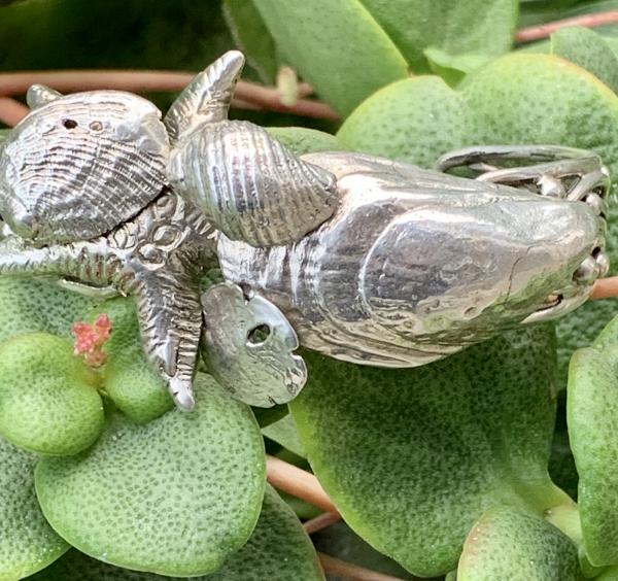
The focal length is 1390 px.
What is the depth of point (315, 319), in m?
0.095
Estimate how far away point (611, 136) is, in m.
0.109
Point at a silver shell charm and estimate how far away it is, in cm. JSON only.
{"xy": [427, 259], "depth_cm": 9.1}
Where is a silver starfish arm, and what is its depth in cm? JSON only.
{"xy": [170, 329], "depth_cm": 10.0}
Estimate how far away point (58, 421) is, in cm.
10.0
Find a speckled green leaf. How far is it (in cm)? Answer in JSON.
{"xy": [433, 444], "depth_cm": 10.8}
